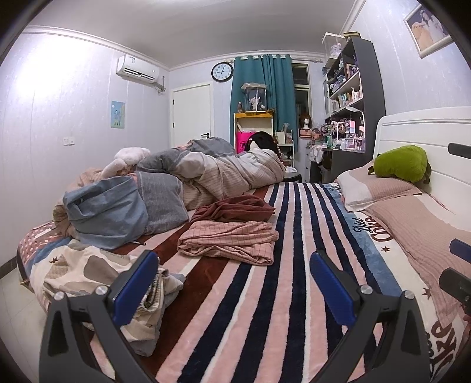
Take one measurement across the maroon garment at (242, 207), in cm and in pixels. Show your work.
True size ≈ 30.0 cm
Endpoints: (197, 208), (273, 207)
Size in pixels = √((273 − 197)² + (208 − 207)²) = 76 px
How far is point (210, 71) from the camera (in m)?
2.81
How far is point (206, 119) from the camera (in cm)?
314.4
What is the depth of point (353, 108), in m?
1.38
